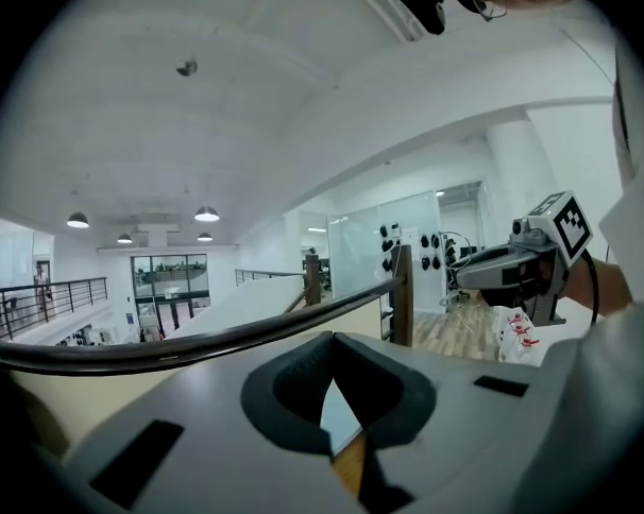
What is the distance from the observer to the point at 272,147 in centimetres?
293.0

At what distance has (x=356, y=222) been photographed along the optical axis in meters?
4.083

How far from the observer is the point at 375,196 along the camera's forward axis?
3.514 m

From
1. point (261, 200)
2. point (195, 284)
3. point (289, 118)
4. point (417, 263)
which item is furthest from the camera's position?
point (195, 284)

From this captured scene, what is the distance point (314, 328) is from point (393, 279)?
2.689 ft

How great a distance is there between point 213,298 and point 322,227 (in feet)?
17.212

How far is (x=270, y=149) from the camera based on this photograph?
298.0 cm

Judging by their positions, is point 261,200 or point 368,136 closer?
point 368,136

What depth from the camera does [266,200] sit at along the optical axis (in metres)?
3.356

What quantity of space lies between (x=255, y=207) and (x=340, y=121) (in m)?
3.035

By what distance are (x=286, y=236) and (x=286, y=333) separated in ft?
9.877

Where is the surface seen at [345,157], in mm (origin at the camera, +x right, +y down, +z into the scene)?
(257, -1111, 1599)

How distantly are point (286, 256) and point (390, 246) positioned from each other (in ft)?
7.524

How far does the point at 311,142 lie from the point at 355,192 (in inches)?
84.05

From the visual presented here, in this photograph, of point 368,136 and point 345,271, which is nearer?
point 368,136

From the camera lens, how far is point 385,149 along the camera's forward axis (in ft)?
4.050

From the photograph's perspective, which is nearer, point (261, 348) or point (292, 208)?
point (261, 348)

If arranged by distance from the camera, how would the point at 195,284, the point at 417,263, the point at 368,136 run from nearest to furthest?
the point at 368,136 < the point at 417,263 < the point at 195,284

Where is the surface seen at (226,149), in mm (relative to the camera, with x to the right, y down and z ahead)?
(-1986, -2204, 2673)

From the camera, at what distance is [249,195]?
4300 mm

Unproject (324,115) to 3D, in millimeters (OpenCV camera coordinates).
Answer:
(12, -1978, 1790)

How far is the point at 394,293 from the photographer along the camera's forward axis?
4.001ft

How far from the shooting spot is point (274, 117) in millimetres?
2180
